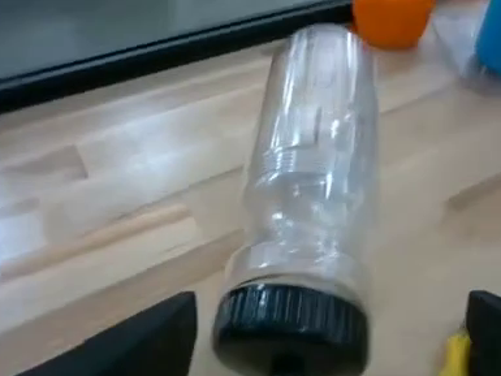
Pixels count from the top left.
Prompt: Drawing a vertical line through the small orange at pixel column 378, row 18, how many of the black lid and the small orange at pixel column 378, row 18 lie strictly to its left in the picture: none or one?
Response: One.

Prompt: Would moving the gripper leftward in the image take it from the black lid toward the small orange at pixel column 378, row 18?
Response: No.

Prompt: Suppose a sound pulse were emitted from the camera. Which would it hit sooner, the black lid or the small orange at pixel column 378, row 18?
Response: The black lid.

